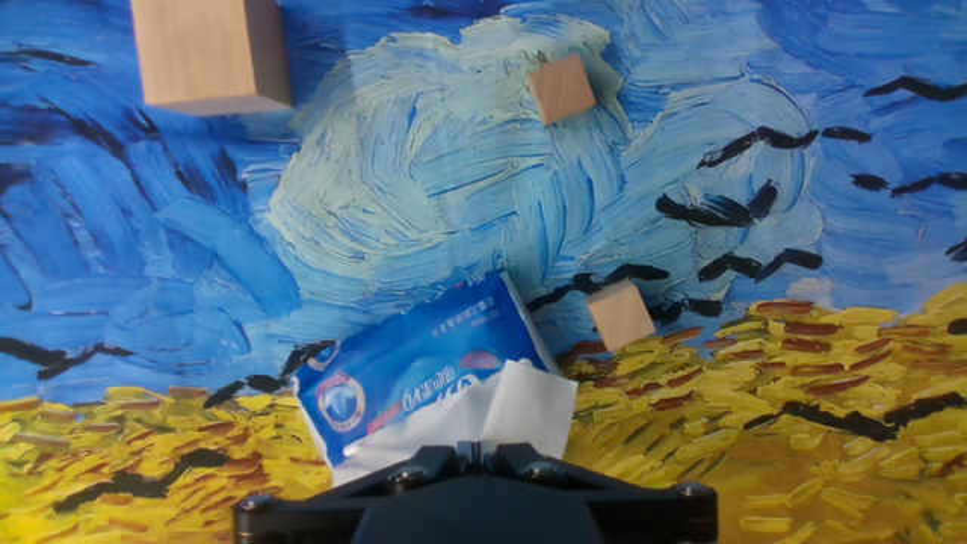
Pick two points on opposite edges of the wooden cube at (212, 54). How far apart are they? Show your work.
Real size: about 7.6 cm
Opposite edges: (140, 60), (284, 50)
Apparent size = sqrt((284 - 140)^2 + (60 - 50)^2) = 144 px
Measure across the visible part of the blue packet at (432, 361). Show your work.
Real size: about 13.8 cm
Opposite edges: (305, 415), (529, 320)
Apparent size = sqrt((529 - 305)^2 + (415 - 320)^2) = 243 px
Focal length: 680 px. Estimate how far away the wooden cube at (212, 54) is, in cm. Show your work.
Distance from the camera = focal length * real size / apparent size = 680 * 7.6 / 144 = 35.9 cm
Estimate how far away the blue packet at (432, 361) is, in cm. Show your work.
Distance from the camera = focal length * real size / apparent size = 680 * 13.8 / 243 = 38.6 cm
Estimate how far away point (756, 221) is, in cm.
41.2
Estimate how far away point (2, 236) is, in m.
0.42
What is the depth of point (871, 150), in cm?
40.6
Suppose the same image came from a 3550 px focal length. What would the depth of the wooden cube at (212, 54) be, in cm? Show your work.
Distance from the camera = focal length * real size / apparent size = 3550 * 7.6 / 144 = 187.4 cm
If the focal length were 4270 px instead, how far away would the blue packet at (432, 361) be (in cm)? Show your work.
Distance from the camera = focal length * real size / apparent size = 4270 * 13.8 / 243 = 242.5 cm
